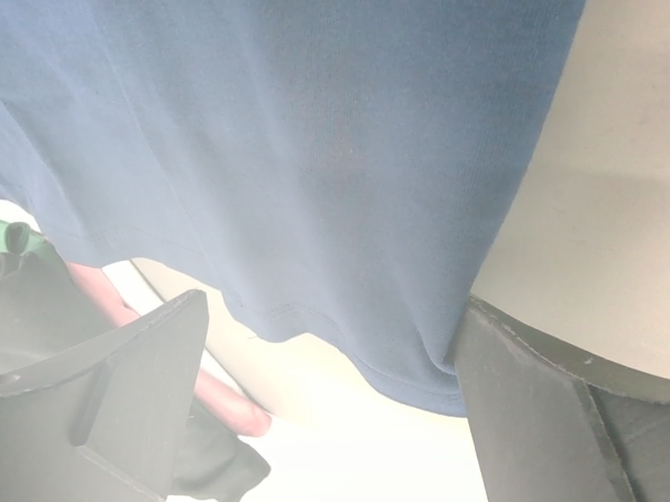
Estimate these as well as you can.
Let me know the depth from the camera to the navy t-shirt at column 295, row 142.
12.3 cm.
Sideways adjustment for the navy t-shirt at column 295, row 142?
Left 0.9 cm.
